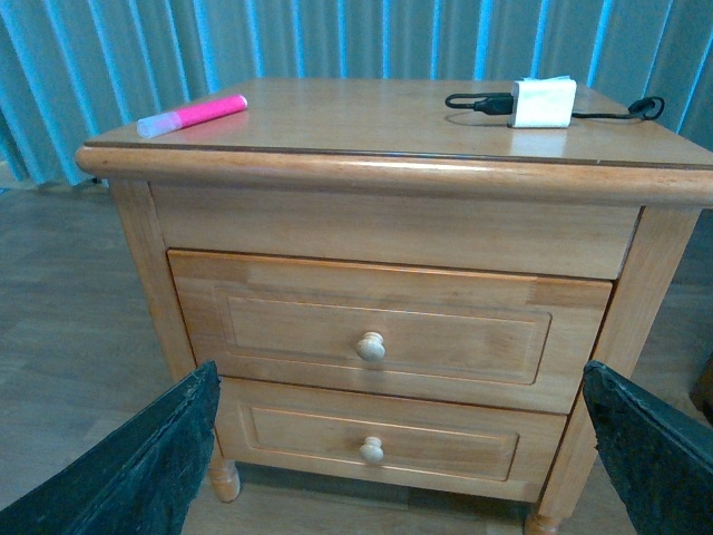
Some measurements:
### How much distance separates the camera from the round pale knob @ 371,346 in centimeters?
39.0 cm

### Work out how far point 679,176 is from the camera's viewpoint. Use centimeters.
28.5 cm

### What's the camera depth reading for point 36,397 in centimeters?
80.4 cm

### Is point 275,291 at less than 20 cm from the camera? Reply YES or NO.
NO

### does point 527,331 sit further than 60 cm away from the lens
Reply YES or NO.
NO

